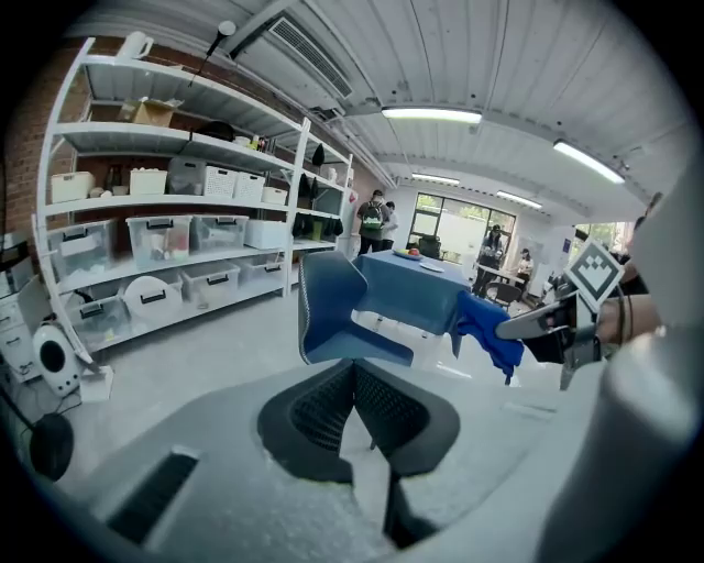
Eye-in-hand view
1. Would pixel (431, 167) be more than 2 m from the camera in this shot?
Yes
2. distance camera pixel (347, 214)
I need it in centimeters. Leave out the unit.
274.1
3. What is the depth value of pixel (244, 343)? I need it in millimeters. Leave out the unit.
1140
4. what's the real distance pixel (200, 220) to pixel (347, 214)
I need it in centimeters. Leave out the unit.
217.9
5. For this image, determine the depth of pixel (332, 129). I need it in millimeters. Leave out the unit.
2241
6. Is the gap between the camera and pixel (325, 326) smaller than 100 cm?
Yes
